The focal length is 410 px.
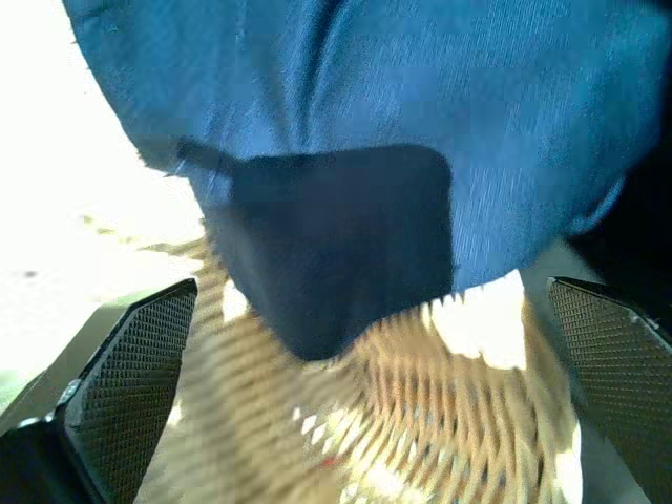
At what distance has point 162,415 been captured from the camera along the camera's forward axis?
8.4cm

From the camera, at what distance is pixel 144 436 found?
0.08 m

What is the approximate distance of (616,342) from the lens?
0.260ft

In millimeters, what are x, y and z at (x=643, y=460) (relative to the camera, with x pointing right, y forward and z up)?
(56, 74, -38)

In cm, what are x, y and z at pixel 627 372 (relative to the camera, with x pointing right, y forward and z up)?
(5.6, 7.7, -2.3)

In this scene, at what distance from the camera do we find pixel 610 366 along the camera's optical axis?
0.08 metres

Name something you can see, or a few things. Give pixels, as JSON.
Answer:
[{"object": "navy garment", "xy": [420, 117]}]

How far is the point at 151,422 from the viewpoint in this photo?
0.08 metres

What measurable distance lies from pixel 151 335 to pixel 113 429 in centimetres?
1.9

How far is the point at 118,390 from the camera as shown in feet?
0.23

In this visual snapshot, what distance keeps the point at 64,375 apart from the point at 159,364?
24 mm

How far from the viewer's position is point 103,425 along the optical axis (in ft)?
0.21

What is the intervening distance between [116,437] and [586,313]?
0.09 meters

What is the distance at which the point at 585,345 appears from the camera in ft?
0.29
